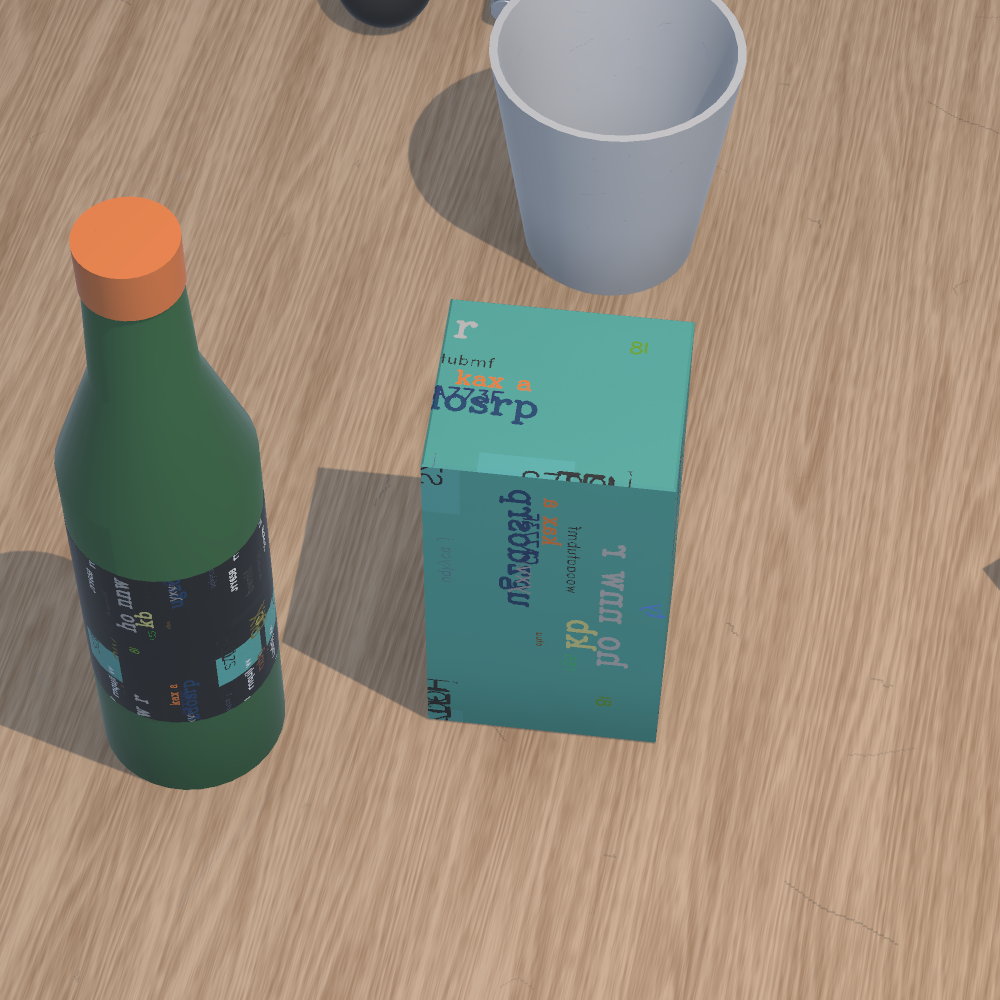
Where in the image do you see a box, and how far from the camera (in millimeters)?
(553, 517), 870 millimeters

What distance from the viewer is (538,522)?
87.2 cm

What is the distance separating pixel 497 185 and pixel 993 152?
192 millimetres

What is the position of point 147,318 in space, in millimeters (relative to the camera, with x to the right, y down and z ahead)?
(-95, -49, 790)

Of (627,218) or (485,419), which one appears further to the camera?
(627,218)

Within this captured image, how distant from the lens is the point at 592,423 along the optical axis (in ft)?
2.845

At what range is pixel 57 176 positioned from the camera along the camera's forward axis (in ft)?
3.661

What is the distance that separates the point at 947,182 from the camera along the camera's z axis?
1.115 meters

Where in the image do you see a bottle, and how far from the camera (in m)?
[165,517], 0.836 m

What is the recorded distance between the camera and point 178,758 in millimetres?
934

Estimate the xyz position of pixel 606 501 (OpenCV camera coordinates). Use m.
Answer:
(0.031, 0.000, 0.860)

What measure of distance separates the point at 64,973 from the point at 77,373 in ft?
0.800

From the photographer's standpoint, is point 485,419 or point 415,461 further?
point 415,461

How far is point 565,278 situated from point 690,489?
104 mm

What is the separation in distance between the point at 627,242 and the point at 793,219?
0.085 metres

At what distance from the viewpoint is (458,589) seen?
90.5cm

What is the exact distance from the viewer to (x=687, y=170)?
1.025 m

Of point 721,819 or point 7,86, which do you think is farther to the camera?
point 7,86

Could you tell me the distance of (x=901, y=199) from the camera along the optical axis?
1.109 m
